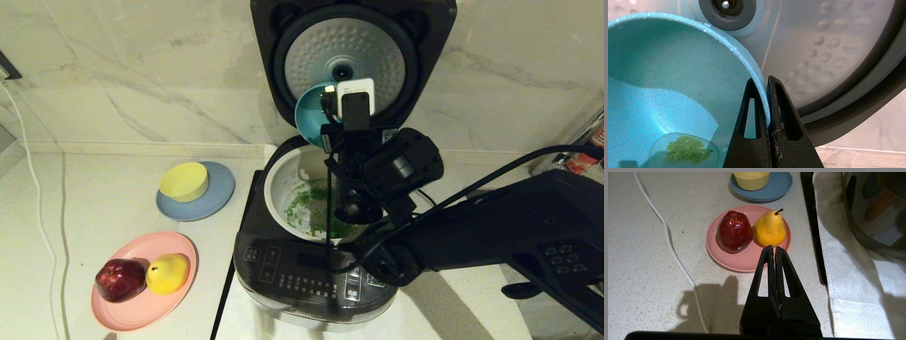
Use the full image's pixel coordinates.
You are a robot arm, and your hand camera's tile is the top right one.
Depth estimate for point column 676, row 75, please. I need it in centimeters.
15.6 centimetres.
What depth would a depth sensor at the camera report for the bowl at column 647, row 86 in centimeters?
15.6 centimetres.
Quick one: depth of point column 635, row 54 in centimeters?
13.5 centimetres.
Find the real distance, not the image one, between the bowl at column 647, row 86 and point column 734, row 98. I need it in centimeters.
7.7 centimetres.
